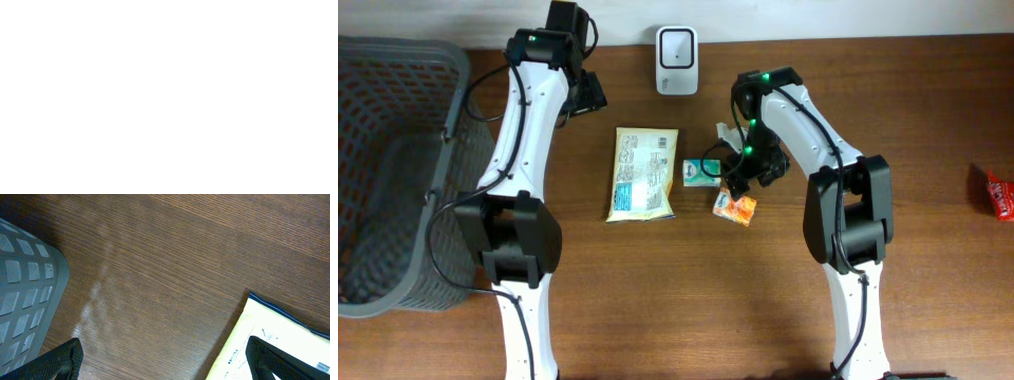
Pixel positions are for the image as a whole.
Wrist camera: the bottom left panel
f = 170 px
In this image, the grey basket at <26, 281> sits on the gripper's left.
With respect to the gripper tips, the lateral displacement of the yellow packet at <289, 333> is 148 millimetres right.
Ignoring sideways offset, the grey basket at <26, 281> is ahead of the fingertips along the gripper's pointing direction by 80 millimetres.
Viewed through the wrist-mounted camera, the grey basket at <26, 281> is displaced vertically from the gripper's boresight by 4 millimetres up.
